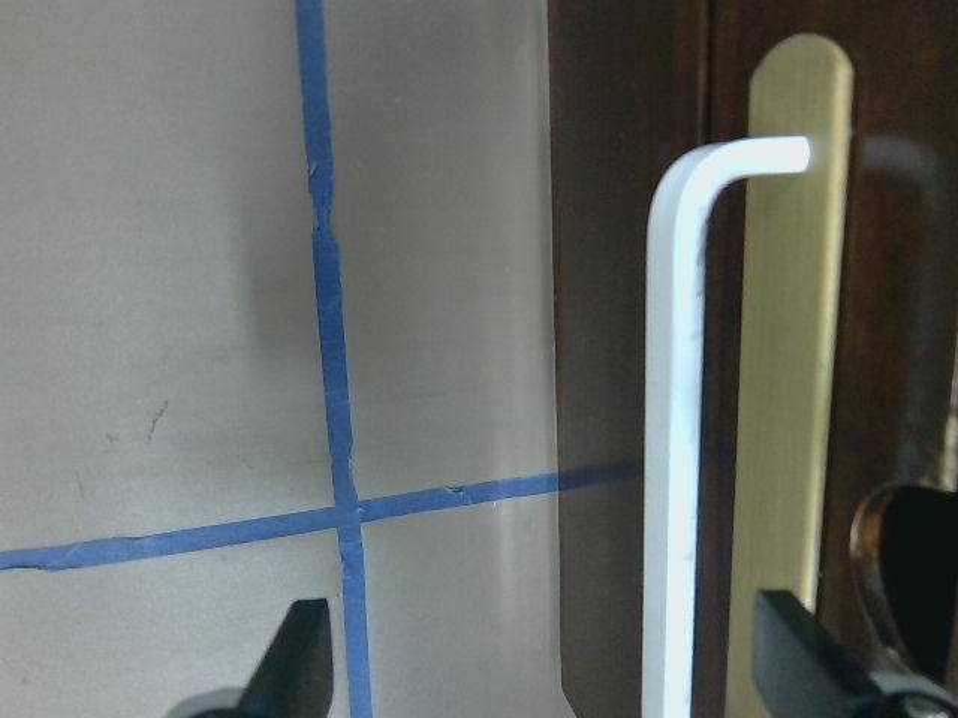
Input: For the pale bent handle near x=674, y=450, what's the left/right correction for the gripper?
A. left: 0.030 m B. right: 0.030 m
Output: B
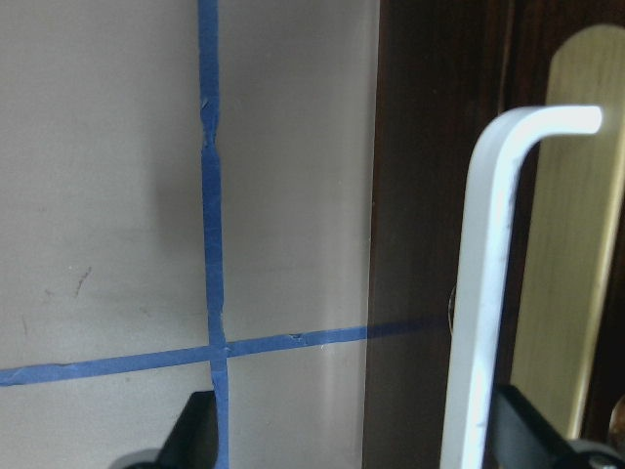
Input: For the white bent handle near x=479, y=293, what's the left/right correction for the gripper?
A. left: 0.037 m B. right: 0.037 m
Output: B
